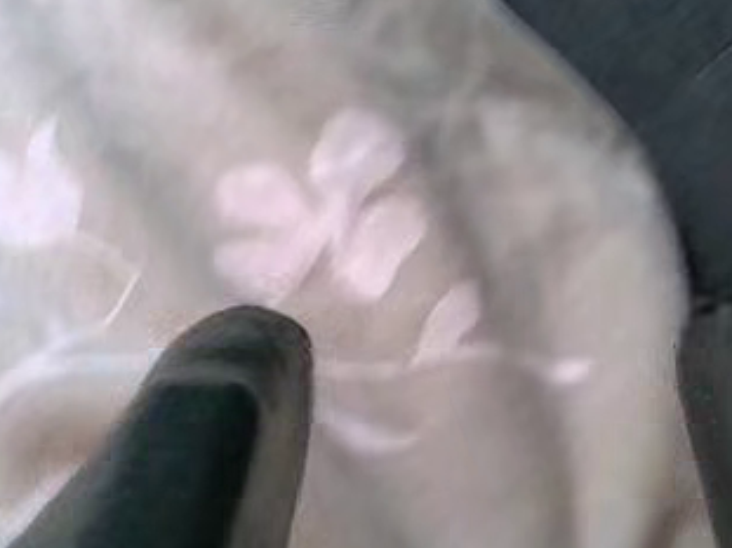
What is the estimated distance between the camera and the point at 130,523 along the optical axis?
2.43 inches

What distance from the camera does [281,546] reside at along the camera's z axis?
0.08 meters

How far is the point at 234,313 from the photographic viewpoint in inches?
3.68

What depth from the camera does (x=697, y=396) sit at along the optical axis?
95mm

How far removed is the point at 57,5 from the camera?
0.20m

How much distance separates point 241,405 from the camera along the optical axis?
2.90 inches

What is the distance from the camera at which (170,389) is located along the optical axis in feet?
0.24
